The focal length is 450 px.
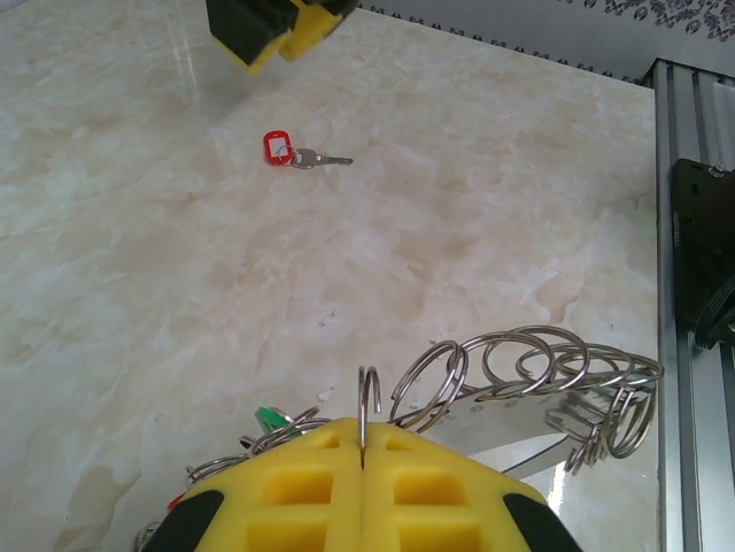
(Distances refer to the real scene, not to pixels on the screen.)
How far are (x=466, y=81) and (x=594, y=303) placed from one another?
11.50 inches

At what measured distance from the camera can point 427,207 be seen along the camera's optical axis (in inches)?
14.60

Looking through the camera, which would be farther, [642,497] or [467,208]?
[467,208]

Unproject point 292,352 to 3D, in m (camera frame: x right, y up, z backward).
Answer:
(-0.042, -0.046, -0.284)

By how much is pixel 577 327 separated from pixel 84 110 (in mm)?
453

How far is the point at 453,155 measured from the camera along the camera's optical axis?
0.413 meters

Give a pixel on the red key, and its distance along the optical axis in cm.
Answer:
(277, 147), 38.8 cm

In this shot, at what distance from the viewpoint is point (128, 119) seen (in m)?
0.405

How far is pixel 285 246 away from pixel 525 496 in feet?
0.940

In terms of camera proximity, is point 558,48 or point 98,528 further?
point 558,48

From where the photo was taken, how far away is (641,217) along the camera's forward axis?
386 mm

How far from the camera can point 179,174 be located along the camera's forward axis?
1.212 ft

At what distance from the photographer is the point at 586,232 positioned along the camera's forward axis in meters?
0.369

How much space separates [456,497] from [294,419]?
19.9 cm

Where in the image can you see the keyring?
[540, 380]

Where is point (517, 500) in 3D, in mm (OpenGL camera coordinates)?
(22, -31, -63)

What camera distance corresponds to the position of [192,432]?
0.250m

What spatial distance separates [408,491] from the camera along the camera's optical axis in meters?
0.073

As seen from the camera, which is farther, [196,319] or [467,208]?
[467,208]
